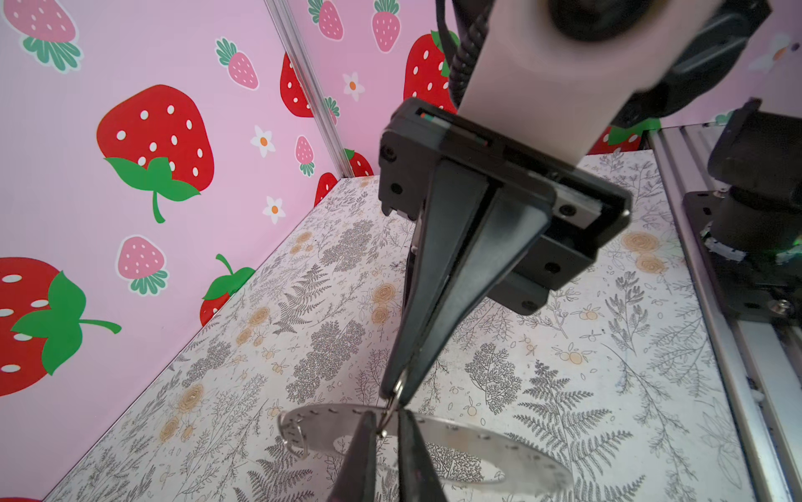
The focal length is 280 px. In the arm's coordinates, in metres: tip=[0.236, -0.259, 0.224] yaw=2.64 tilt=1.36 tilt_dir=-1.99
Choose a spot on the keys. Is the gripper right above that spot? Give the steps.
Keys: at (392, 406)
Going straight down, the gripper lands: below the image
Gap right in the image ≈ 0.004 m
Gap up in the image ≈ 0.002 m
Image right, in the arm's axes = (cos(yaw), sin(yaw)) = (cos(2.64), sin(2.64)) = (-0.877, 0.481)
Image up, in the arm's axes = (-sin(yaw), cos(yaw)) = (-0.481, -0.877)
Move = gap right × image right + gap up × image up = 0.004 × (-0.877, 0.481) + 0.002 × (-0.481, -0.877) = (-0.004, 0.000) m
Goal = tip + move = (0.236, -0.259) + (-0.004, 0.000) = (0.232, -0.259) m
Distance to move = √((-0.004)² + 0.000²) = 0.004 m
Lined up (within 0.02 m)? 0.004 < 0.02, so yes
